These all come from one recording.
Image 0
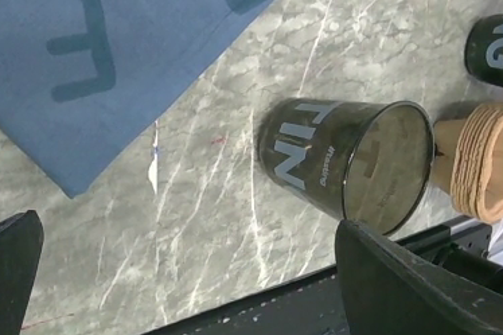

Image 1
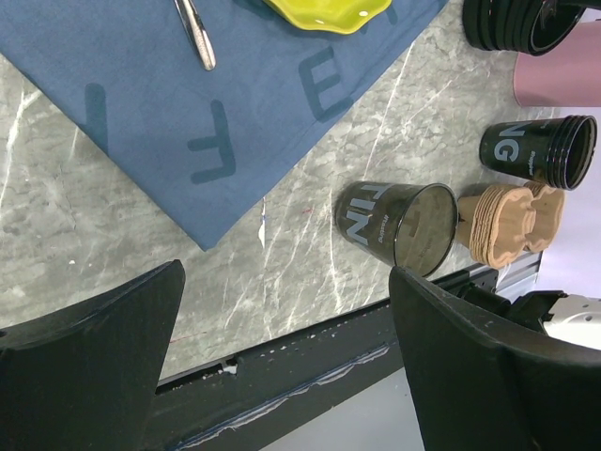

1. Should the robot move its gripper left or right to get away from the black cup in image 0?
left
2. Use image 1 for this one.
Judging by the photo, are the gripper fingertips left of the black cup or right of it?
left
